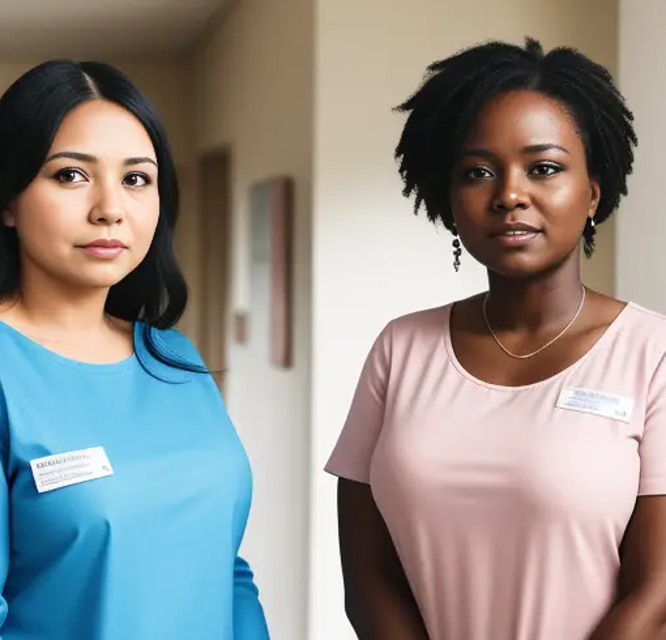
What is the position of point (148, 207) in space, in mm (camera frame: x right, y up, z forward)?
(-237, 145, 1522)

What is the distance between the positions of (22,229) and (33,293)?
9cm

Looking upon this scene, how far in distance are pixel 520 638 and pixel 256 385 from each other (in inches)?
146

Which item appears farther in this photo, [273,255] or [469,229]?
[273,255]

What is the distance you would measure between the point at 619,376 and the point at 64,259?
705 millimetres

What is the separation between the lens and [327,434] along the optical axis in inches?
151

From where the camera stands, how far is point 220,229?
6807 mm

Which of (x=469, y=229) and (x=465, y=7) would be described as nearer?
(x=469, y=229)

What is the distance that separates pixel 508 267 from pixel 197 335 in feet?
18.8

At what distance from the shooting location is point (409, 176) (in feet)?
5.48

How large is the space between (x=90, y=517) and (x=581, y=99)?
0.81 metres

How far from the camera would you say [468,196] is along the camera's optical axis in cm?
152

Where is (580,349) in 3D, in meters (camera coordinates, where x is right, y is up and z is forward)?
(0.32, -0.04, 1.53)

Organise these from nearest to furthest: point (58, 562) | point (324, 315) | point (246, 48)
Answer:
point (58, 562) < point (324, 315) < point (246, 48)

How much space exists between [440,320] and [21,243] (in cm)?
59

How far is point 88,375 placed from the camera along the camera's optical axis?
4.95 feet

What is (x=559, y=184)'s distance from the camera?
1.49 m

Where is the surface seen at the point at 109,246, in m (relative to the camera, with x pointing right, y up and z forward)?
(-0.28, 0.09, 1.48)

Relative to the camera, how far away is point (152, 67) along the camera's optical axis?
735 cm

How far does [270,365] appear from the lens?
4.73 metres

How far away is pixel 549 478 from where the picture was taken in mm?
1439

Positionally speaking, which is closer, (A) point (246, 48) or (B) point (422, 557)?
(B) point (422, 557)

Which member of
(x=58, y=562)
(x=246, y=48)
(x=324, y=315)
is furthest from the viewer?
(x=246, y=48)
